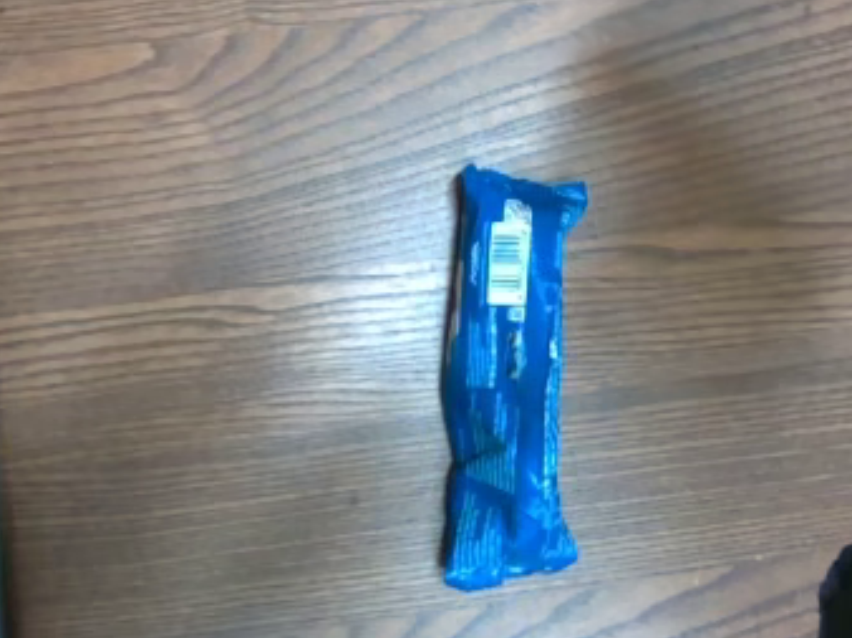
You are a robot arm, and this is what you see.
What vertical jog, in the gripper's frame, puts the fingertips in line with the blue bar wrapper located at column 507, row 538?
The up/down offset of the blue bar wrapper located at column 507, row 538 from the tool axis, in the tool frame, is 18.5 cm down.
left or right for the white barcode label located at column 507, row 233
Confirmed: right.
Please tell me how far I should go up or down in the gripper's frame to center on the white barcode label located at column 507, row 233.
The TCP, moving up or down in the tool frame to center on the white barcode label located at column 507, row 233, needs to go 6.3 cm down.
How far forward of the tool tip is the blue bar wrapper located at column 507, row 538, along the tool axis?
21.2 cm in the pointing direction.
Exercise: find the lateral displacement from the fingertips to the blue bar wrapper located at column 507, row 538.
For the blue bar wrapper located at column 507, row 538: 5.8 cm to the right.
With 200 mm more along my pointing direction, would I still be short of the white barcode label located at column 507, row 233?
Yes
